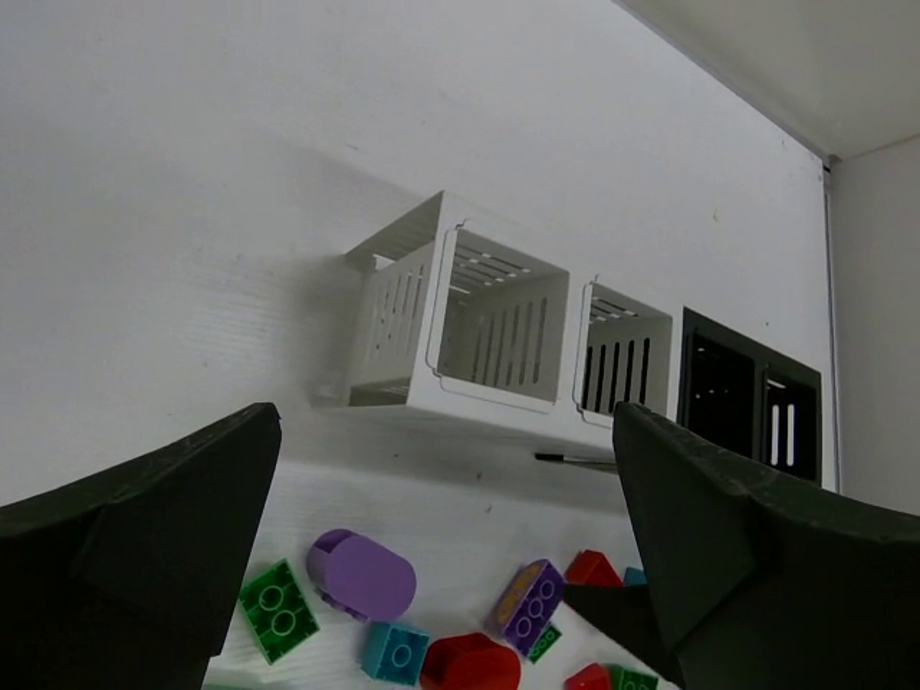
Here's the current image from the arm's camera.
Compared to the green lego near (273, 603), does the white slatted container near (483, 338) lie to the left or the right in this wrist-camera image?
right
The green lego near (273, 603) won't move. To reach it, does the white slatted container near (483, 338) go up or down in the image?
down
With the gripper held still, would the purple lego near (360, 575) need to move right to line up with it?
Yes.
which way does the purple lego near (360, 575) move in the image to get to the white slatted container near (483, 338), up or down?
up
